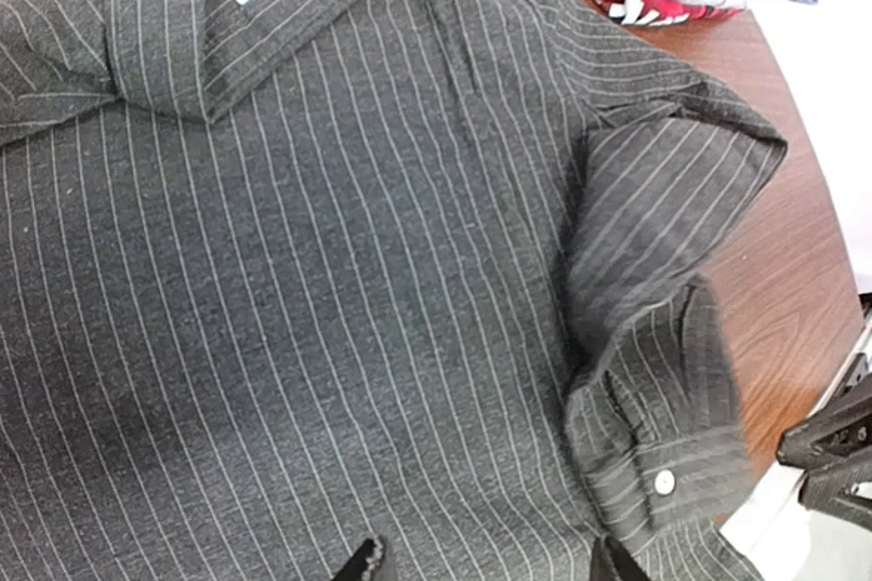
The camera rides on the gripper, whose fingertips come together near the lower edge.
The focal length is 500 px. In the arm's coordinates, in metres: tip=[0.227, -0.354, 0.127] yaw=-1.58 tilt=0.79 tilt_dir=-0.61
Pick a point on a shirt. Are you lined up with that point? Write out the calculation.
Shirt: at (297, 304)
Going straight down, the gripper lands at: (353, 477)
Error right in the image ≈ -0.026 m
Error up in the image ≈ 0.070 m
Image right, in the arm's axes = (cos(yaw), sin(yaw)) = (cos(-1.58), sin(-1.58)) = (-0.009, -1.000)
Image up, in the arm's axes = (-sin(yaw), cos(yaw)) = (1.000, -0.009)
Move = error right · image right + error up · image up = -0.026 · (-0.009, -1.000) + 0.070 · (1.000, -0.009) = (0.070, 0.025) m
Goal = tip + move = (0.227, -0.354) + (0.070, 0.025) = (0.297, -0.329) m
Distance to move = √(0.070² + 0.025²) = 0.074 m
Lined up (within 0.02 m)? 0.074 ≥ 0.02, so no
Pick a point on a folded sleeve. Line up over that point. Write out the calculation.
Folded sleeve: at (654, 260)
Going straight down, the gripper lands at: (353, 477)
Error right in the image ≈ 0.130 m
Error up in the image ≈ 0.100 m
Image right, in the arm's axes = (cos(yaw), sin(yaw)) = (cos(-1.58), sin(-1.58)) = (-0.009, -1.000)
Image up, in the arm's axes = (-sin(yaw), cos(yaw)) = (1.000, -0.009)
Move = error right · image right + error up · image up = 0.130 · (-0.009, -1.000) + 0.100 · (1.000, -0.009) = (0.099, -0.131) m
Goal = tip + move = (0.227, -0.354) + (0.099, -0.131) = (0.326, -0.485) m
Distance to move = √(0.099² + (-0.131)²) = 0.164 m
Lined up to begin with (within 0.02 m)? 0.164 ≥ 0.02, so no
